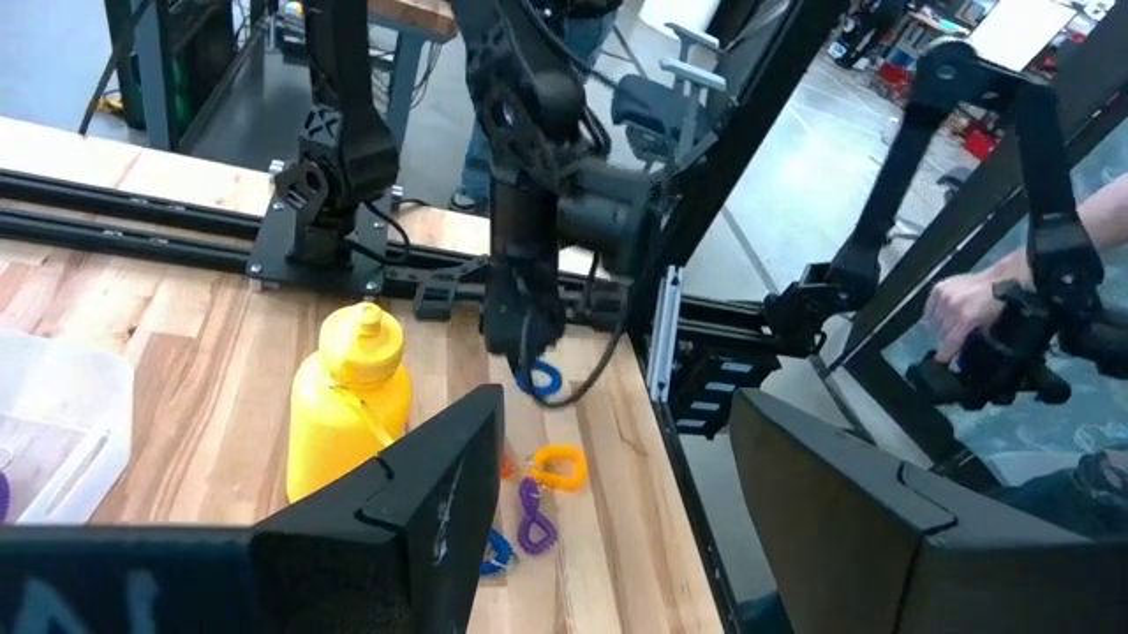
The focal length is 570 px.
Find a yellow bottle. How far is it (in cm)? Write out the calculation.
Pixel: (349, 395)
Endpoints: (291, 400), (407, 406)
Span in the image = sqrt((407 - 291)^2 + (406 - 400)^2) = 116 px
Physical span ≈ 6.9 cm
Distance = focal length * physical span / span in the image = 570 * 6.9 / 116 = 33.9 cm
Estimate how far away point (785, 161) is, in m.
3.971
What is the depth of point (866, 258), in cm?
69.4
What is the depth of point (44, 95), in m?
1.903
